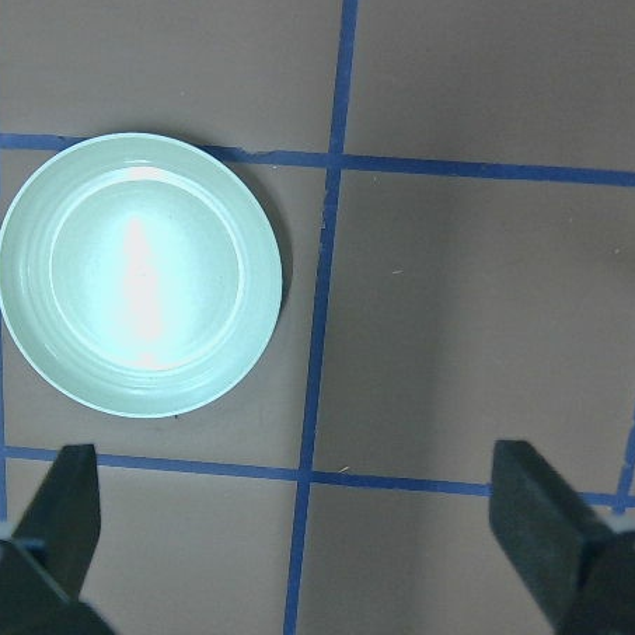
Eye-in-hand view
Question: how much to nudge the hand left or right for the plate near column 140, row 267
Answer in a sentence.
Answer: Measured left/right from the fingertips, the plate sits 9.2 cm to the left.

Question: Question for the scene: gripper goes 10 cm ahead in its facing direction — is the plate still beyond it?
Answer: Yes

